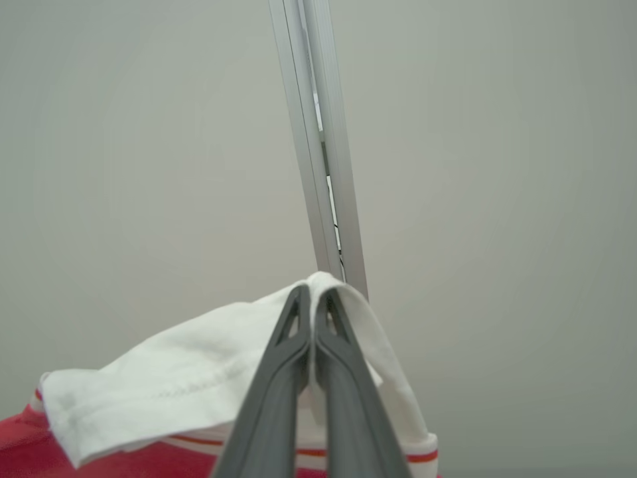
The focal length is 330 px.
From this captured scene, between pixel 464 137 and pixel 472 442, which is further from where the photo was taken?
pixel 472 442

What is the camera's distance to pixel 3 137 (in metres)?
0.551

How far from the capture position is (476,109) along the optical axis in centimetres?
43.6

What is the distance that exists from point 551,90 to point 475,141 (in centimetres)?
10.1

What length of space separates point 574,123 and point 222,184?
0.479 m

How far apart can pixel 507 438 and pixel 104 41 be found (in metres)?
0.894

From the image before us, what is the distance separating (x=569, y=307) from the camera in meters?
0.466

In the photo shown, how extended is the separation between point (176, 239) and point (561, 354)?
632 millimetres

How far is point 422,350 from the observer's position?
525mm

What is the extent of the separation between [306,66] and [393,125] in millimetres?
142

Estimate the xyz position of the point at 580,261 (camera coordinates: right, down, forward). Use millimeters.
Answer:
(360, 32, 451)

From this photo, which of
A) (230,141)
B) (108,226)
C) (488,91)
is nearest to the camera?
(488,91)

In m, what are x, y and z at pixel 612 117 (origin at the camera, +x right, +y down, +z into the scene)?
(0.360, -0.149, 0.409)

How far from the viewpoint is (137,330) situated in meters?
0.600

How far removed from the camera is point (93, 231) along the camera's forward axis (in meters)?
0.565

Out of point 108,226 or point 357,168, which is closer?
point 357,168

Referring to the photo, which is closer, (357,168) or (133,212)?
(357,168)

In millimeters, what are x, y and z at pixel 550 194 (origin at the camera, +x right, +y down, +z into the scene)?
(306, -58, 441)

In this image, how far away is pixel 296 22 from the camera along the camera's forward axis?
0.443m

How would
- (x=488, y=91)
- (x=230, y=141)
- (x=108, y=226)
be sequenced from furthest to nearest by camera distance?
(x=108, y=226)
(x=230, y=141)
(x=488, y=91)

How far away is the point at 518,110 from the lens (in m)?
0.427

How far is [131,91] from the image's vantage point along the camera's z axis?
0.495 m

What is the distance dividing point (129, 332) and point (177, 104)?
1.387 ft
